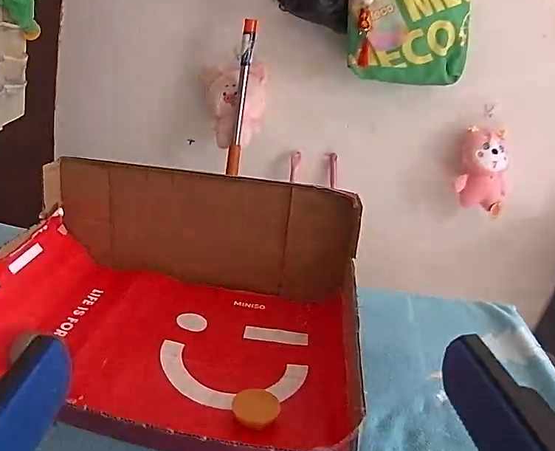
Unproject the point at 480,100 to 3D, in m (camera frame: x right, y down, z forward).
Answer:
(0.600, -0.361, 1.197)

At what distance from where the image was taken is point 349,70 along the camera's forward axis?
4.061 ft

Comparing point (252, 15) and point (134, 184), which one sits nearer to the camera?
point (134, 184)

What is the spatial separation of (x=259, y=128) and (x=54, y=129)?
751mm

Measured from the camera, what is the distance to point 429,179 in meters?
1.301

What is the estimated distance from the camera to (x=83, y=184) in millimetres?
500

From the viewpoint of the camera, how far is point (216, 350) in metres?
0.417

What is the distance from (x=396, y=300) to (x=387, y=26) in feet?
2.471

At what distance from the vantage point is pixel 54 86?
1393mm

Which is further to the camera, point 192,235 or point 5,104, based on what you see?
point 5,104

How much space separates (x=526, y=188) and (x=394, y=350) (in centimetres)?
105.7

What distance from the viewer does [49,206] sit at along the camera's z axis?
0.485 metres

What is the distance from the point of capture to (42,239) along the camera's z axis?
0.476 meters

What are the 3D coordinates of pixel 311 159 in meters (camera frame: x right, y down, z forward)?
(0.103, -0.196, 1.345)

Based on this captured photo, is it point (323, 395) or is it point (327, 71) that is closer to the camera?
point (323, 395)

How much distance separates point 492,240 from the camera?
1325 millimetres

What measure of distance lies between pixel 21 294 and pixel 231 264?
0.237 metres
